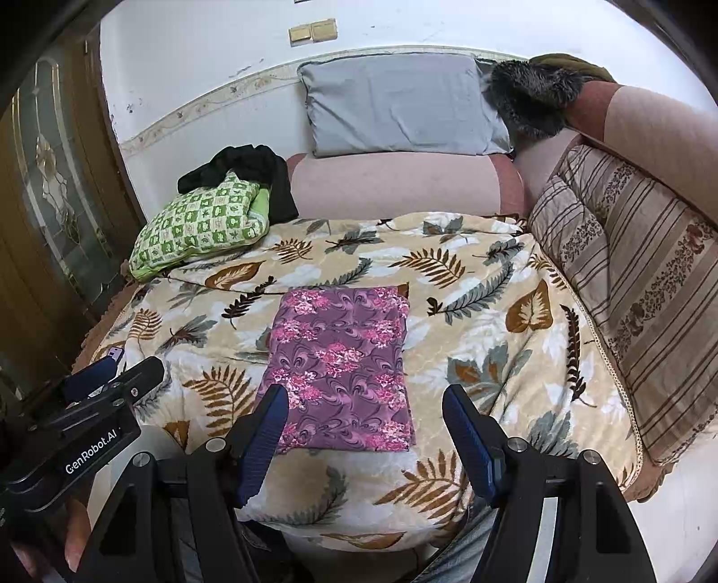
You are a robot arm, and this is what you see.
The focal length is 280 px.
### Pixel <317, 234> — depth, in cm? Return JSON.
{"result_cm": 76.7}

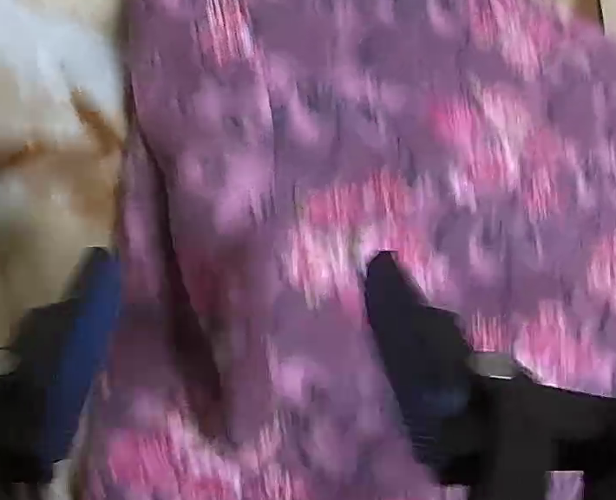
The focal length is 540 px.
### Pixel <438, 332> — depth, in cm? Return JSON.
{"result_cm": 9.4}

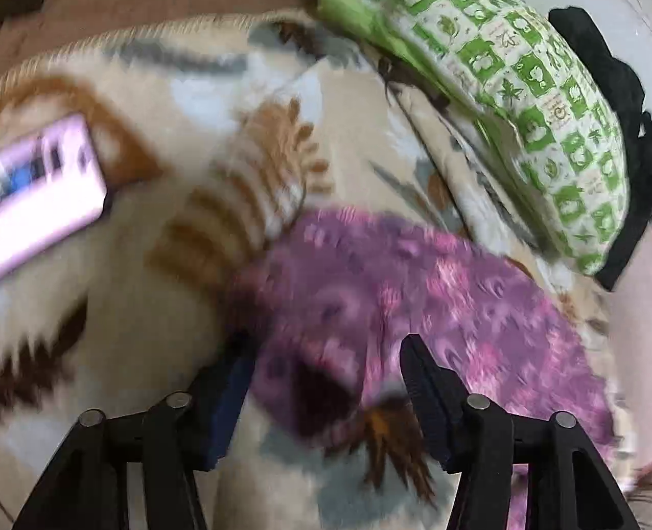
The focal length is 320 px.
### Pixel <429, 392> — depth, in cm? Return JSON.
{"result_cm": 8.3}

